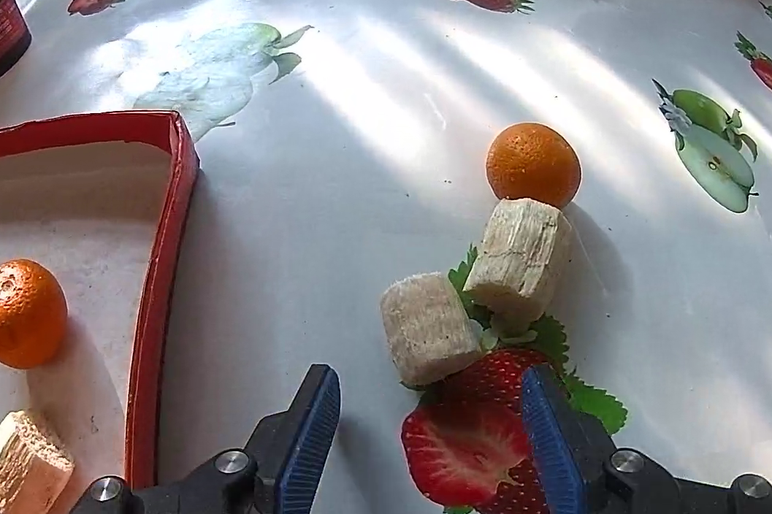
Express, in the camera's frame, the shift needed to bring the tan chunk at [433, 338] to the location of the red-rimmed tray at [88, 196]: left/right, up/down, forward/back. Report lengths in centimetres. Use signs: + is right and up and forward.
(-14.0, 4.6, 2.5)
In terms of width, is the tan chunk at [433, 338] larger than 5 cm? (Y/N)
N
